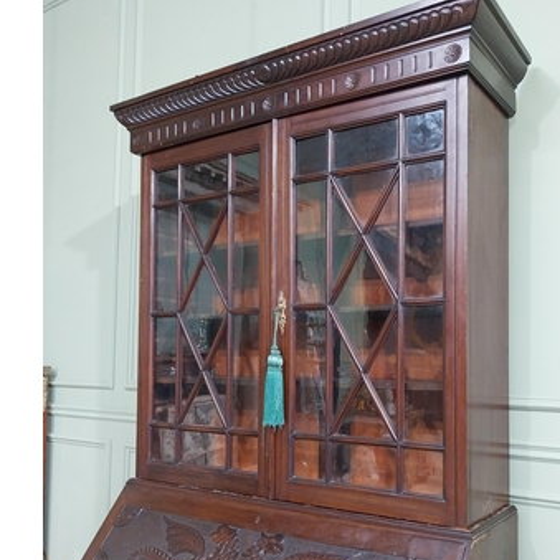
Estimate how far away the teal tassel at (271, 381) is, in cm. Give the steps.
Endpoints: (277, 345), (272, 428)
True size ≈ 18.4 cm
Apparent size = √((277 - 272)² + (428 - 345)²) = 83 px
Focal length ≈ 580 px
Distance = focal length × true size / apparent size = 580 × 18.4 / 83 = 128.6 cm
